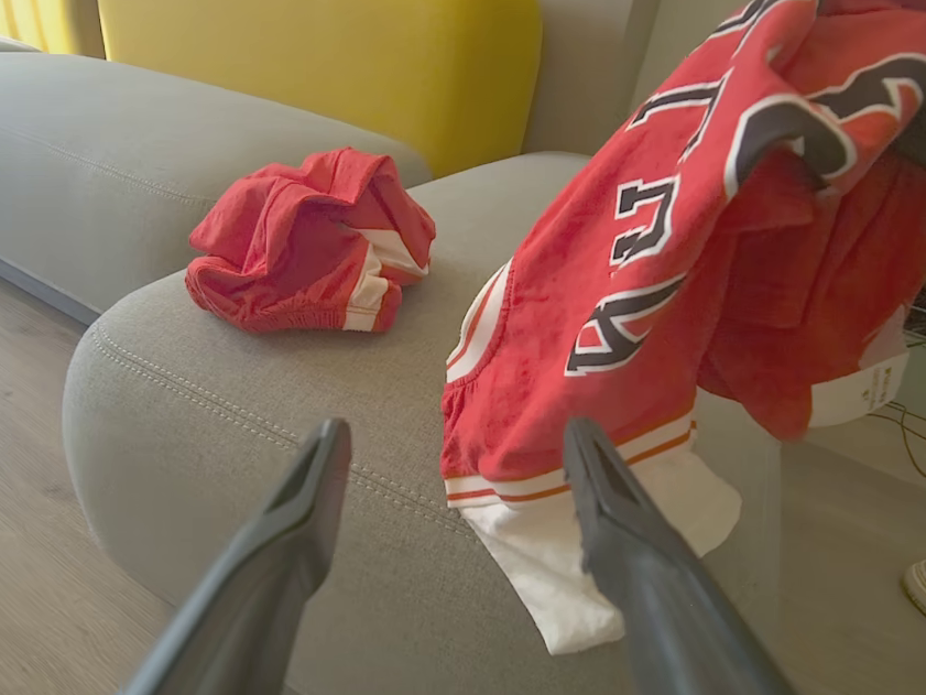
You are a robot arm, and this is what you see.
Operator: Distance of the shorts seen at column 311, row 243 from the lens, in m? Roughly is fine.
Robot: 0.38
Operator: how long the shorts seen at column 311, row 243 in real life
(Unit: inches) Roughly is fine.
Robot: 8
